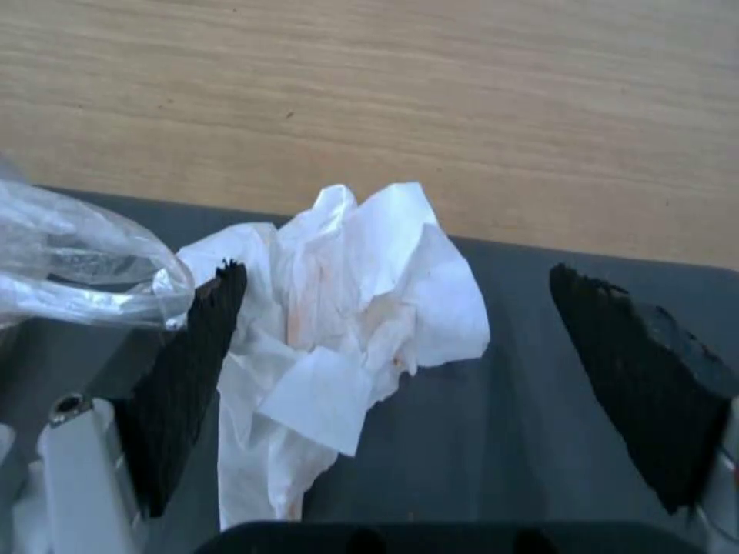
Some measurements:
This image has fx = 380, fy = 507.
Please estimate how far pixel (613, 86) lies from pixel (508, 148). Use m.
I get 0.114 m.
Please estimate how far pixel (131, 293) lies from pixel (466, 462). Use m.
I get 0.098 m.
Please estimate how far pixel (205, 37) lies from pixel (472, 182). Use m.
I get 0.155 m.
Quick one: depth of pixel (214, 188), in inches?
I'd estimate 6.1 in.
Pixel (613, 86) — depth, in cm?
About 25.2 cm from the camera.
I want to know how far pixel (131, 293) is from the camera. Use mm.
Its depth is about 75 mm.
